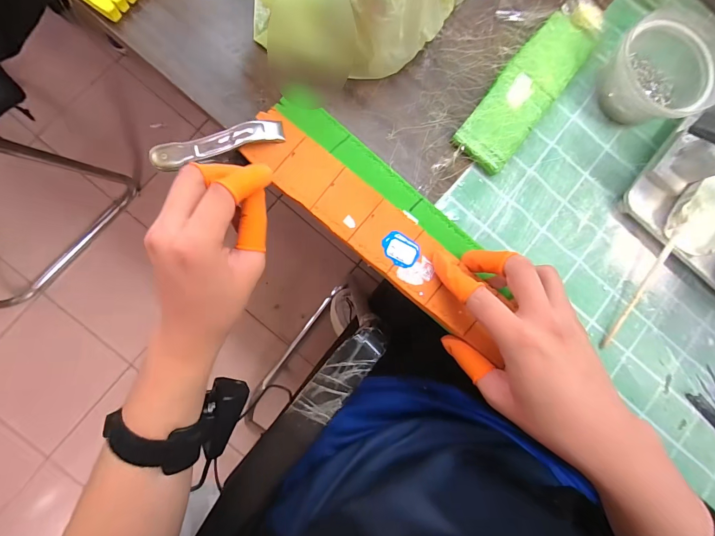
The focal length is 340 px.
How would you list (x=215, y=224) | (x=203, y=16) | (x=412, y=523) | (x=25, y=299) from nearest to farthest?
1. (x=215, y=224)
2. (x=412, y=523)
3. (x=203, y=16)
4. (x=25, y=299)

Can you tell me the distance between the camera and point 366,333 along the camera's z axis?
0.358m

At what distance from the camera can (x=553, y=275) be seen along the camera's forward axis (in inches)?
10.88

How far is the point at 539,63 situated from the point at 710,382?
0.359m

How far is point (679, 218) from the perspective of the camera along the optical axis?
0.313 meters

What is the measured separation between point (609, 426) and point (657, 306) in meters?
0.191

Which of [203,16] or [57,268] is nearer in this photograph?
[203,16]

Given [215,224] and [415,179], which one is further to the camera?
[415,179]

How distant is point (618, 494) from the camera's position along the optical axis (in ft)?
0.761

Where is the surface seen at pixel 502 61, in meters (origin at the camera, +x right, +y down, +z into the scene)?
(0.147, -0.209, 0.340)

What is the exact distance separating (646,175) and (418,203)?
0.749 feet

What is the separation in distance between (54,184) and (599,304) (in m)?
1.237

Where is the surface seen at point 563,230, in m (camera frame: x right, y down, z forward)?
(0.207, -0.038, 0.343)

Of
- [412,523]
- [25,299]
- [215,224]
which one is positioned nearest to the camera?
[215,224]

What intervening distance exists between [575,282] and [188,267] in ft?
1.142

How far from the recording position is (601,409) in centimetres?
23.3

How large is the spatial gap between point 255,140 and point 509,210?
0.248 meters

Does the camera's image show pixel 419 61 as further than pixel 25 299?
No

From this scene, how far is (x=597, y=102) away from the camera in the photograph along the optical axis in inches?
13.89

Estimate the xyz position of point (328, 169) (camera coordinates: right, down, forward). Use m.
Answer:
(-0.026, -0.086, 0.290)

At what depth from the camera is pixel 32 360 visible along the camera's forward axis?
871mm

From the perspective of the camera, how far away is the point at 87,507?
24.3cm

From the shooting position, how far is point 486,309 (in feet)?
0.843
